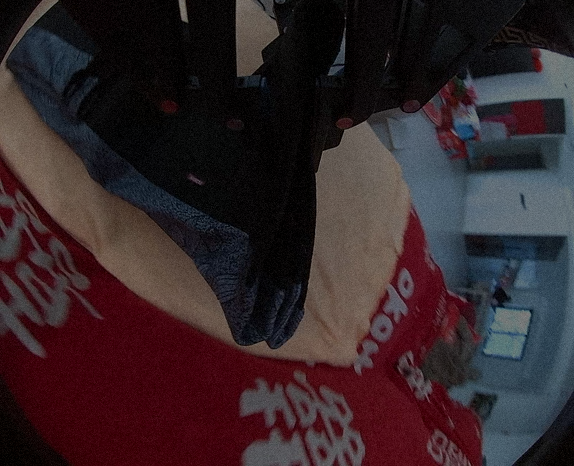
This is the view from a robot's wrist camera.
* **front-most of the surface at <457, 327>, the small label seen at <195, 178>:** The small label seen at <195, 178>
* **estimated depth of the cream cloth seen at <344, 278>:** 37.2 cm
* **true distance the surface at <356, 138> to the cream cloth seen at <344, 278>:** 25.7 cm
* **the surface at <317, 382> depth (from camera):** 25.1 cm
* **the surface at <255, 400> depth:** 15.1 cm
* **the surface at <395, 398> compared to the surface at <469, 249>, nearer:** The surface at <395, 398>
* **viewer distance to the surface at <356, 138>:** 38.0 cm
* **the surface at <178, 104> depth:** 6.5 cm
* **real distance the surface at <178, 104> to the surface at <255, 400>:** 22.5 cm
